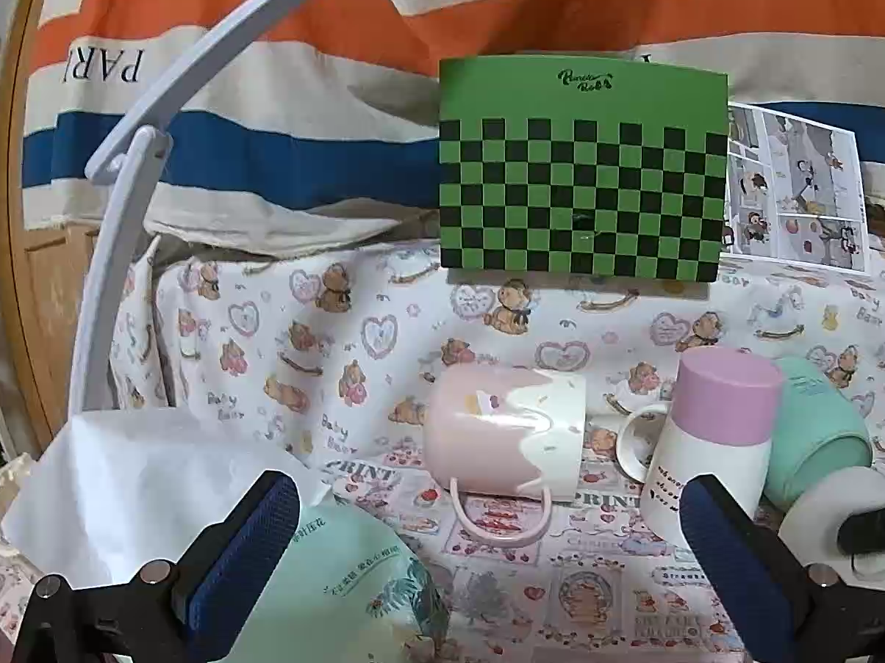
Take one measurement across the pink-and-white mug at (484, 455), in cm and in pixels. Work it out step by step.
True span ≈ 9.0 cm
Edges: (424, 450), (580, 463)
Span in pixels = √((580 − 424)² + (463 − 450)²) = 157 px
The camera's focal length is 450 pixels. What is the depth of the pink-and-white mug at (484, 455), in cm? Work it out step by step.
Distance = focal length × true span / span in pixels = 450 × 9.0 / 157 = 25.8 cm
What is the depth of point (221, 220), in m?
0.298
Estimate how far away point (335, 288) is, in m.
0.316
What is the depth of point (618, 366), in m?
0.298
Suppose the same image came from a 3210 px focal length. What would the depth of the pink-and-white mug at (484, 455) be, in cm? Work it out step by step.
Distance = focal length × true span / span in pixels = 3210 × 9.0 / 157 = 184.0 cm
